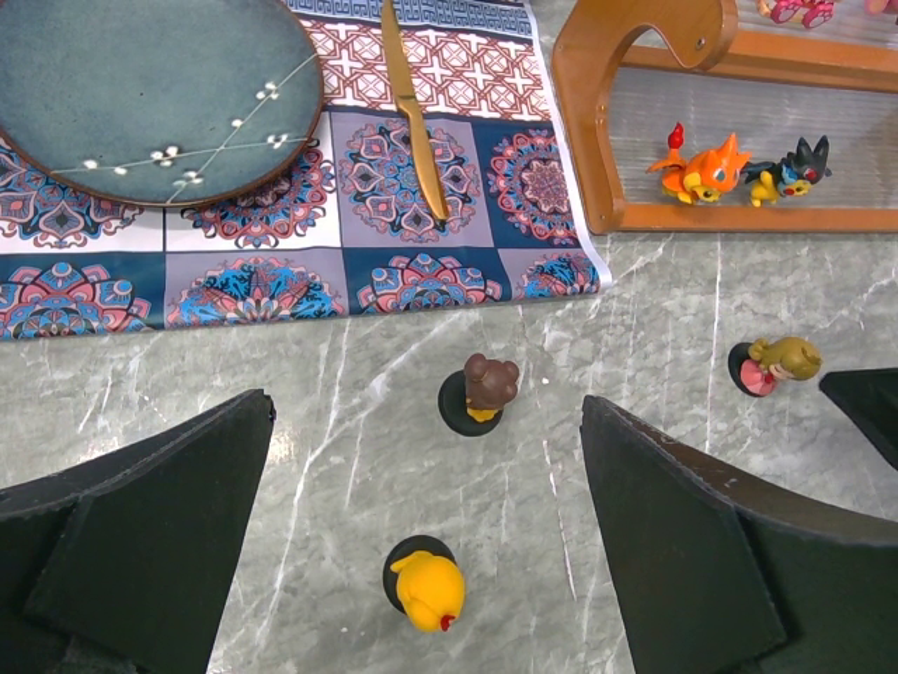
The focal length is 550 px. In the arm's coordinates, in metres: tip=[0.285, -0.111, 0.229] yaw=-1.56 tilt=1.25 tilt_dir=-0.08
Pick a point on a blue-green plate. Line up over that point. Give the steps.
Blue-green plate: pixel (141, 84)
Going straight down, the gripper lands at: (346, 483)
Offset right in the picture: about -0.164 m
Offset up in the picture: about 0.262 m
Picture right, in the arm's axes = (cos(yaw), sin(yaw)) = (cos(-1.56), sin(-1.56)) = (0.011, -1.000)
Picture up, in the arm's axes = (-sin(yaw), cos(yaw)) = (1.000, 0.011)
Move = offset right * picture right + offset up * picture up = -0.164 * (0.011, -1.000) + 0.262 * (1.000, 0.011) = (0.260, 0.167) m
Target = tip + move = (0.285, -0.111) + (0.260, 0.167) = (0.545, 0.056) m
Distance to move = sqrt(0.260^2 + 0.167^2) = 0.309 m
Lined up to begin with (within 0.02 m)? 0.309 >= 0.02, so no
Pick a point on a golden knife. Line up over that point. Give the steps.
Golden knife: pixel (414, 113)
Going straight down, the gripper lands at: (346, 483)
Offset right in the picture: about 0.030 m
Offset up in the picture: about 0.287 m
Picture right, in the arm's axes = (cos(yaw), sin(yaw)) = (cos(-1.56), sin(-1.56)) = (0.011, -1.000)
Picture up, in the arm's axes = (-sin(yaw), cos(yaw)) = (1.000, 0.011)
Move = offset right * picture right + offset up * picture up = 0.030 * (0.011, -1.000) + 0.287 * (1.000, 0.011) = (0.287, -0.027) m
Target = tip + move = (0.285, -0.111) + (0.287, -0.027) = (0.572, -0.138) m
Distance to move = sqrt(0.287^2 + (-0.027)^2) = 0.288 m
Lined up to begin with (within 0.02 m)? 0.288 >= 0.02, so no
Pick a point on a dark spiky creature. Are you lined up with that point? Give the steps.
Dark spiky creature: pixel (793, 166)
Going straight down, the gripper lands at: (346, 483)
Offset right in the picture: about 0.327 m
Offset up in the picture: about 0.250 m
Picture right, in the arm's axes = (cos(yaw), sin(yaw)) = (cos(-1.56), sin(-1.56)) = (0.011, -1.000)
Picture up, in the arm's axes = (-sin(yaw), cos(yaw)) = (1.000, 0.011)
Move = offset right * picture right + offset up * picture up = 0.327 * (0.011, -1.000) + 0.250 * (1.000, 0.011) = (0.254, -0.324) m
Target = tip + move = (0.285, -0.111) + (0.254, -0.324) = (0.539, -0.435) m
Distance to move = sqrt(0.254^2 + (-0.324)^2) = 0.412 m
Lined up (within 0.02 m)? 0.412 >= 0.02, so no
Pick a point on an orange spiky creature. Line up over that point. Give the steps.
Orange spiky creature: pixel (709, 166)
Going straight down, the gripper lands at: (346, 483)
Offset right in the picture: about 0.240 m
Offset up in the picture: about 0.228 m
Picture right, in the arm's axes = (cos(yaw), sin(yaw)) = (cos(-1.56), sin(-1.56)) = (0.011, -1.000)
Picture up, in the arm's axes = (-sin(yaw), cos(yaw)) = (1.000, 0.011)
Move = offset right * picture right + offset up * picture up = 0.240 * (0.011, -1.000) + 0.228 * (1.000, 0.011) = (0.231, -0.237) m
Target = tip + move = (0.285, -0.111) + (0.231, -0.237) = (0.516, -0.348) m
Distance to move = sqrt(0.231^2 + (-0.237)^2) = 0.331 m
Lined up to begin with (within 0.02 m)? 0.331 >= 0.02, so no
